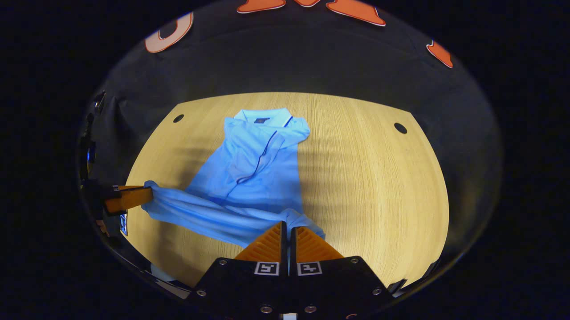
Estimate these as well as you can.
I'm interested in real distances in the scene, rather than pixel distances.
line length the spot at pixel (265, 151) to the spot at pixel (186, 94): 20 inches
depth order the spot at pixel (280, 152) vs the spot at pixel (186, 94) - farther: The spot at pixel (186, 94)
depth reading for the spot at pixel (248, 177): 10 inches
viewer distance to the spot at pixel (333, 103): 16 inches
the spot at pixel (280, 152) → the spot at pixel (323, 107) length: 9 inches
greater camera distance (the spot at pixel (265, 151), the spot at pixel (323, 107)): The spot at pixel (323, 107)
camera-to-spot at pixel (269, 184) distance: 10 inches
